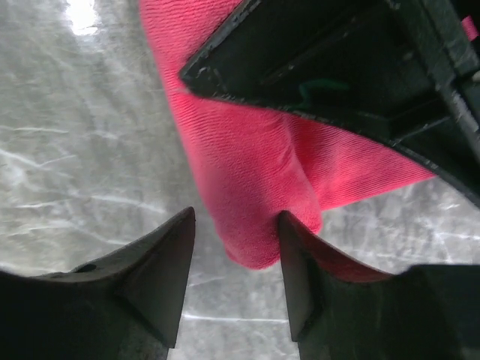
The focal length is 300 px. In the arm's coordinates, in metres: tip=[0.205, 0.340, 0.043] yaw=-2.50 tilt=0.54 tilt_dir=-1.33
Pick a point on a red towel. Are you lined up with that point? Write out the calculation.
Red towel: at (262, 163)
Spot straight below the gripper: (235, 215)
Error right in the picture: about 0.012 m
Error up in the picture: about 0.028 m
Picture right, in the arm's axes = (cos(yaw), sin(yaw)) = (cos(-2.50), sin(-2.50)) = (-0.801, -0.598)
Picture up, in the arm's axes = (-sin(yaw), cos(yaw)) = (0.598, -0.801)
Move = error right * picture right + error up * picture up = 0.012 * (-0.801, -0.598) + 0.028 * (0.598, -0.801) = (0.007, -0.030) m
Target = tip + move = (0.205, 0.340) + (0.007, -0.030) = (0.212, 0.310) m
Distance to move = sqrt(0.007^2 + (-0.030)^2) = 0.031 m
Lined up (within 0.02 m)? 0.031 >= 0.02, so no
